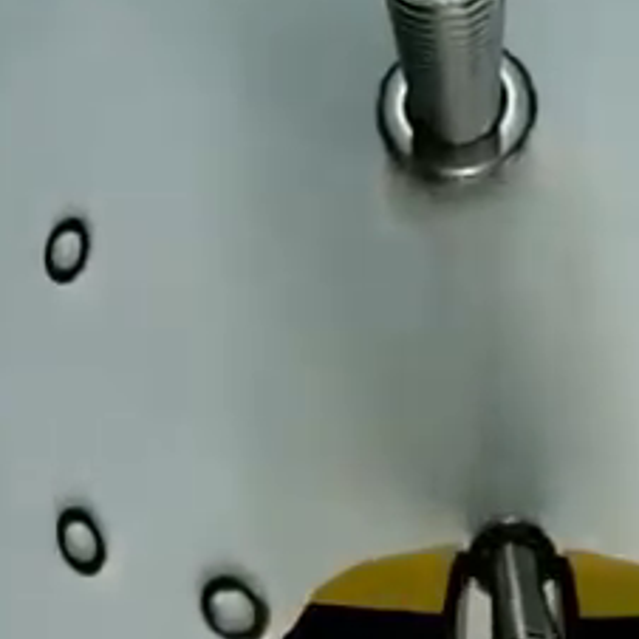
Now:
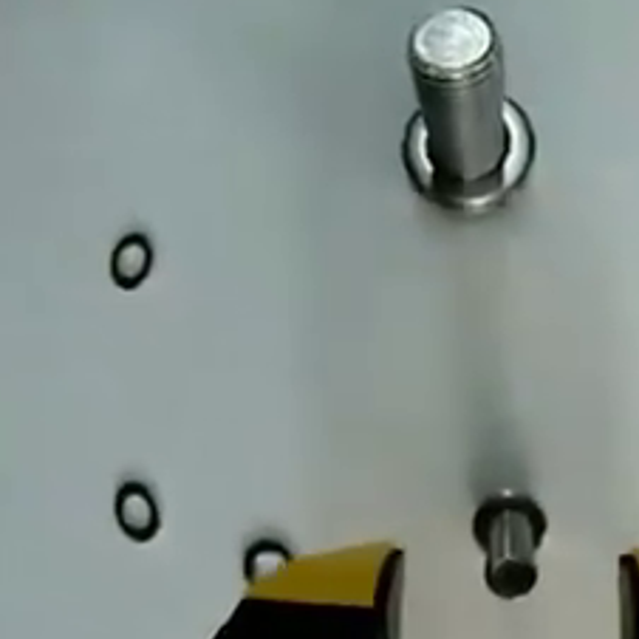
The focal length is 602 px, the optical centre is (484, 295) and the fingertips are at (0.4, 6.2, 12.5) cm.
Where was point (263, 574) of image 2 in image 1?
[225, 612]
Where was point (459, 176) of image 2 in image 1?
[447, 141]
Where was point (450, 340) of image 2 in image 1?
[435, 339]
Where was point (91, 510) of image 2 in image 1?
[34, 538]
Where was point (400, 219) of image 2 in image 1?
[375, 195]
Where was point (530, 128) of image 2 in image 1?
[530, 86]
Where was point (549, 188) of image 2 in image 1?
[552, 155]
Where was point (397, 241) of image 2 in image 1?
[371, 222]
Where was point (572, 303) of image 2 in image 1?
[580, 292]
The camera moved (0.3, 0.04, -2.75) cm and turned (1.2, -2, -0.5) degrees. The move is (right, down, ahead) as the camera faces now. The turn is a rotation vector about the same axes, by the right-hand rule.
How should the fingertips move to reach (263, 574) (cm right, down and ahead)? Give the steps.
Match in image 1: (225, 612)
Lens distortion: too large to triangulate
Depth by eye ≈ 15.1 cm
Right of the camera ≈ -6.3 cm
Down from the camera ≈ 8.0 cm
From the fingertips = (right, down, depth) - fingertips = (-6.3, 8.0, 15.1) - (0.4, 6.2, 12.5) = (-6.7, 1.8, 2.6) cm
Would closing now pinch that exact spot? no
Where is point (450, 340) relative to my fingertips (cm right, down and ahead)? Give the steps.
Match in image 1: (435, 339)
Lens distortion: small
With the camera's turn undone = (435, 339) rotated by (-1.2, 2, 0.5) degrees = (456, 351)
Shift in y = 351 - 340 = 11 px
Pixels from centre = 351 - 295 = 56 px
Depth = (focal length * move down - pixels from centre * move ahead) / shift = (602 * 0.04 - 56 * (-2.75)) / 11 = (24.08 - (-154)) / 11 = 178.08 / 11 = 16.2 cm
Right of the camera = (x - centre x) * depth / focal length = (450 - 484) * 16.2 / 602 = -0.9 cm
Down from the camera = (y - centre y) * depth / focal length = (340 - 295) * 16.2 / 602 = 1.2 cm
From the fingertips = (right, down, depth) - fingertips = (-0.9, 1.2, 16.2) - (0.4, 6.2, 12.5) = (-1.3, -5.0, 3.7) cm
Would closing now pinch that exact spot? no
